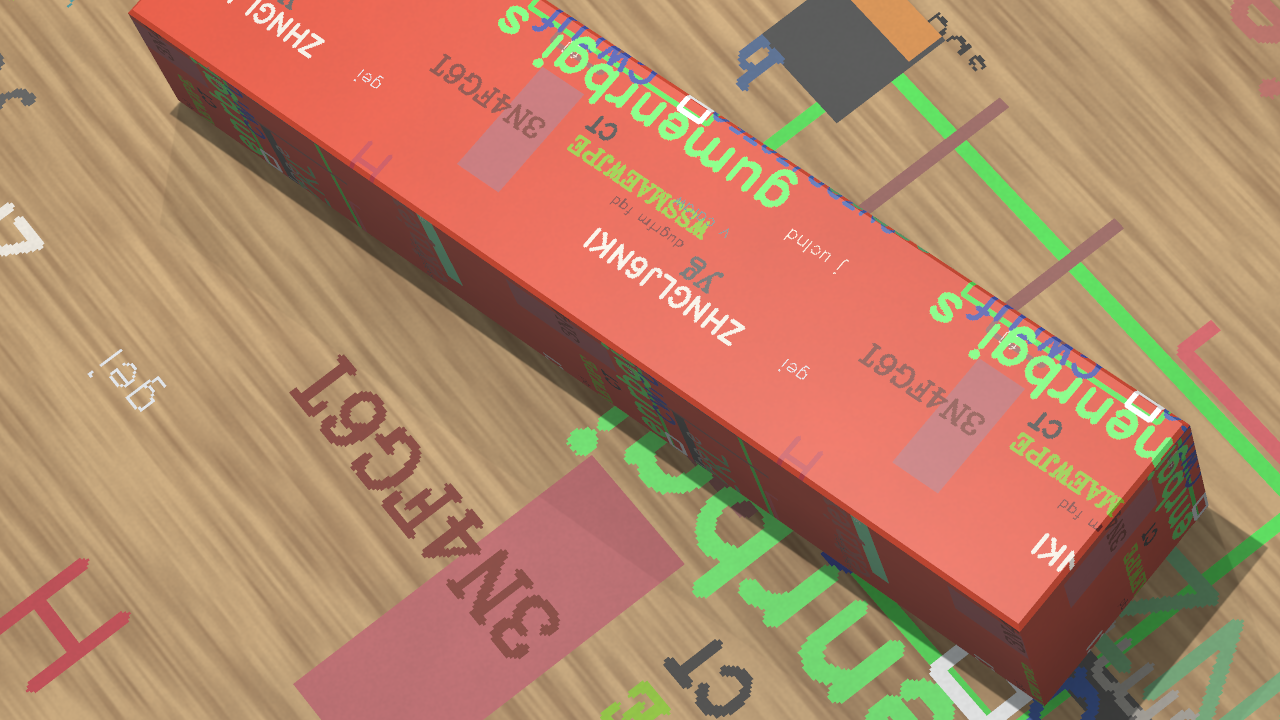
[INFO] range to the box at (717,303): 84 cm
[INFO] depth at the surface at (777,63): 90 cm
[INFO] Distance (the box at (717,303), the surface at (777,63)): 7 cm
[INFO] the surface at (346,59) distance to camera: 88 cm
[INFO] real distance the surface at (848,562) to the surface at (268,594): 10 cm
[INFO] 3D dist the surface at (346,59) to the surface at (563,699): 12 cm
